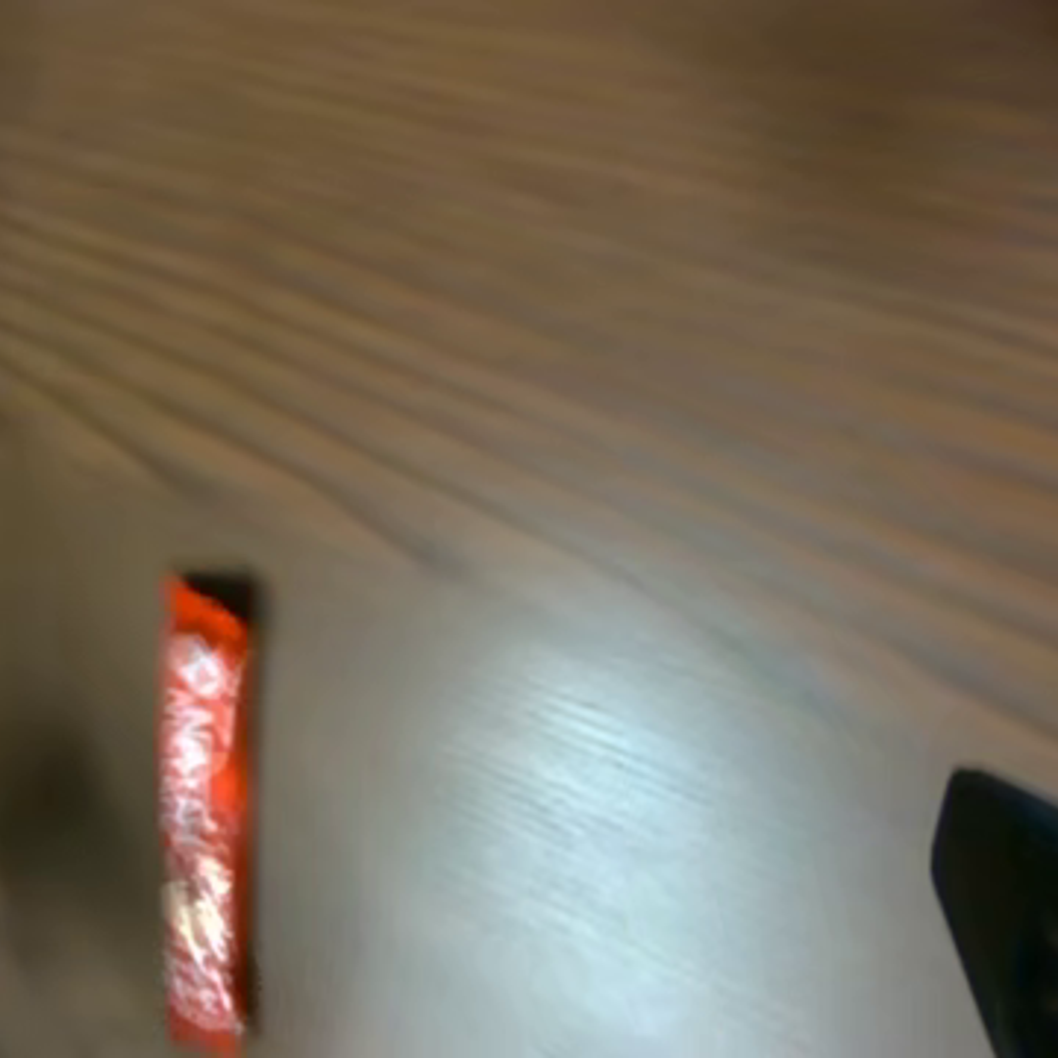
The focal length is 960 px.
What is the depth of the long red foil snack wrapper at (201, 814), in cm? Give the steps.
Physical span ≈ 2.8 cm
Opposite edges: (160, 814), (251, 814)
Apparent span = 251 − 160 = 91 px
Depth = focal length × physical span ÷ apparent span = 960 × 2.8 ÷ 91 = 29.5 cm
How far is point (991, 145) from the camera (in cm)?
18.5
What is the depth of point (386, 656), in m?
0.261
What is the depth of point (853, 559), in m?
0.207
